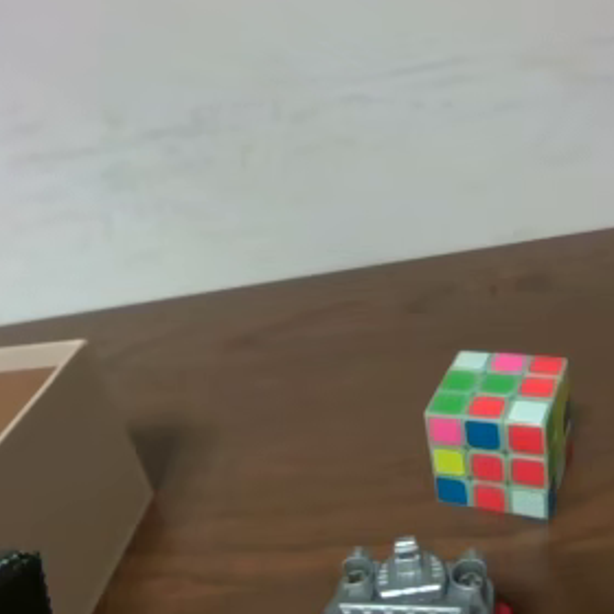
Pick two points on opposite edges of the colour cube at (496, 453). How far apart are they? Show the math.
Physical span: about 7.4 cm
Edge pixels: (493, 509), (502, 354)
Span in the image = sqrt((502 - 493)^2 + (509 - 354)^2) = 155 px
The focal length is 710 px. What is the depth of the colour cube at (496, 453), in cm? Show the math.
Distance = focal length * physical span / span in the image = 710 * 7.4 / 155 = 33.9 cm
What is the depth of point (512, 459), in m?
0.317
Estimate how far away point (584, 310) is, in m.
0.490
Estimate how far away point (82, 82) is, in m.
0.541
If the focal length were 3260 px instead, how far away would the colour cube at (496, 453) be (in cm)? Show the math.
Distance = focal length * physical span / span in the image = 3260 * 7.4 / 155 = 155.6 cm
